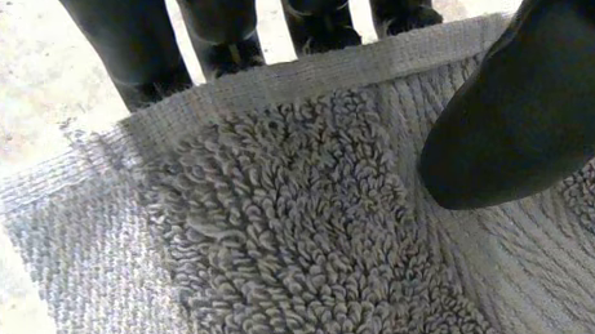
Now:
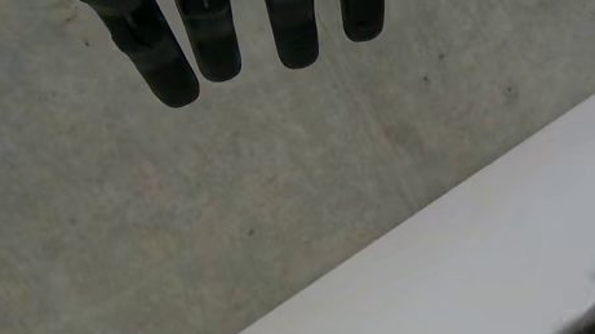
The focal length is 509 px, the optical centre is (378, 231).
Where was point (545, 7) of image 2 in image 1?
out of view
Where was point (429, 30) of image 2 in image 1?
out of view
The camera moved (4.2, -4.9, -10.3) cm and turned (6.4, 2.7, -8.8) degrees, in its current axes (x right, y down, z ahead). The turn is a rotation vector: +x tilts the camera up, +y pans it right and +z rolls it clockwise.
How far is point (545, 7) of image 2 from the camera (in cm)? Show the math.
In image 1: out of view, so can't triangulate
Depth by eye ≈ 74.8 cm
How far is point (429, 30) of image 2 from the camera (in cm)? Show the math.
In image 1: out of view, so can't triangulate
Depth by eye ≈ 69.0 cm
